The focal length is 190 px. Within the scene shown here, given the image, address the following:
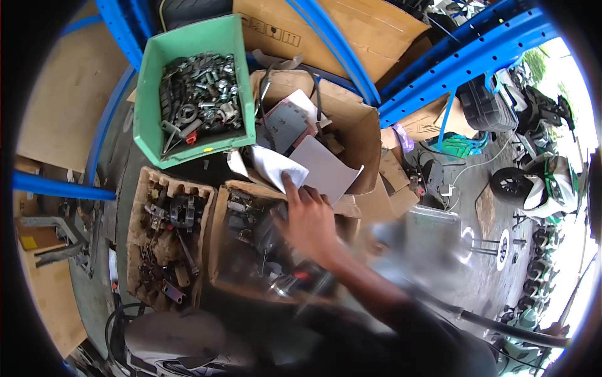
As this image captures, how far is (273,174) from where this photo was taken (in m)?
0.360

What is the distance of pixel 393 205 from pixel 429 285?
0.564 metres

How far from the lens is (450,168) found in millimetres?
808

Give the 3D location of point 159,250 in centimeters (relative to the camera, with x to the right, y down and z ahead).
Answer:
(-38.5, 14.1, 37.3)

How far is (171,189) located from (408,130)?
0.759 meters

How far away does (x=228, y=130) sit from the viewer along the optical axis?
0.336 m

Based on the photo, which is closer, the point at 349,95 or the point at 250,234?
the point at 349,95

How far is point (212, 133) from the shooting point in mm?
324

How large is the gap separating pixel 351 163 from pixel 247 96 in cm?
35.9

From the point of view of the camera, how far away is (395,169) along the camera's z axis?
553mm

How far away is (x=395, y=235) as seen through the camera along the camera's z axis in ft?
2.253

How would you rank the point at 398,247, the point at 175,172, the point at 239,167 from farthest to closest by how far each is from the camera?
the point at 398,247
the point at 175,172
the point at 239,167

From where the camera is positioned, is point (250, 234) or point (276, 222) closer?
point (276, 222)

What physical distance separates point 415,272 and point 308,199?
70.0 centimetres

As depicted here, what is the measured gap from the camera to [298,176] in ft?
1.244

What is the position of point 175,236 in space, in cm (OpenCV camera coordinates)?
(-36.6, 11.2, 43.0)

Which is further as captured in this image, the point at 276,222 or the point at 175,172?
the point at 175,172

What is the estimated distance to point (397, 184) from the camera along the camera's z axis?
558mm

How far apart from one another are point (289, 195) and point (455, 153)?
0.859 meters

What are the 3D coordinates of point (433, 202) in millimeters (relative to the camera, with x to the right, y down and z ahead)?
(557, 31, 728)

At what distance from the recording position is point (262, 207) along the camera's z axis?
544 millimetres

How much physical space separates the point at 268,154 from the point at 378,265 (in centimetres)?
59.4

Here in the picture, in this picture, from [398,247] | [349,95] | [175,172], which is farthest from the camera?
[398,247]
